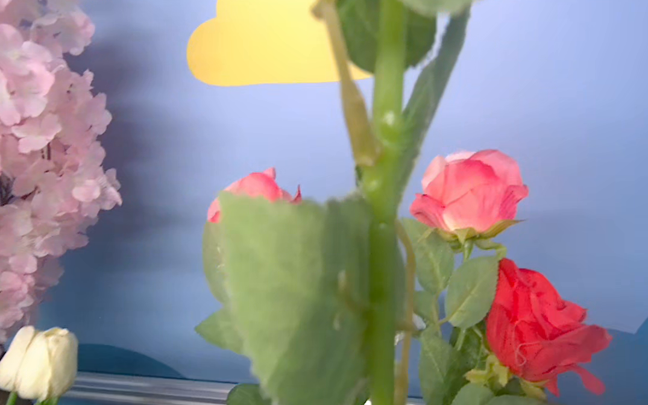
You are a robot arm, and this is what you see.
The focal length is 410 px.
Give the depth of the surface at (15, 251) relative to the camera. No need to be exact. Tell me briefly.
42 centimetres.
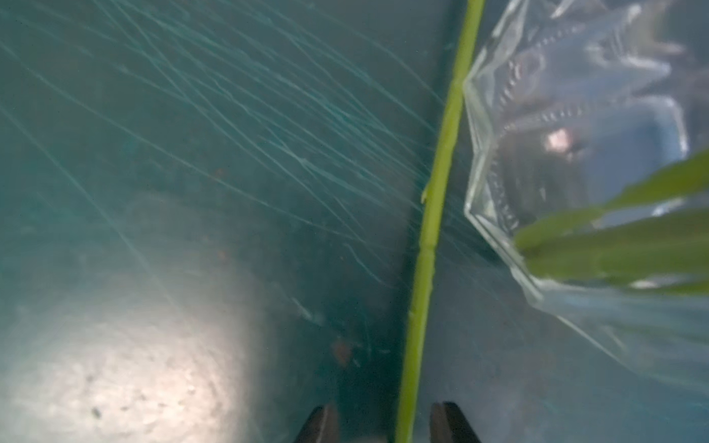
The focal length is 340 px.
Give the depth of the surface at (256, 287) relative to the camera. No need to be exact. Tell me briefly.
10 centimetres.
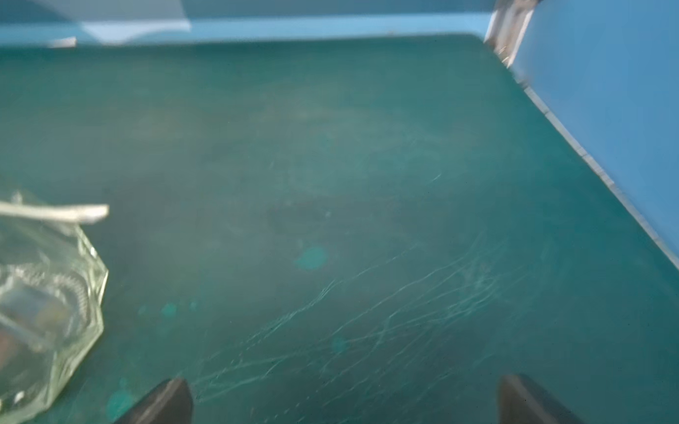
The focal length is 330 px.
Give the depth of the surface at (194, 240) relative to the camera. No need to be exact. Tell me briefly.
22 centimetres.
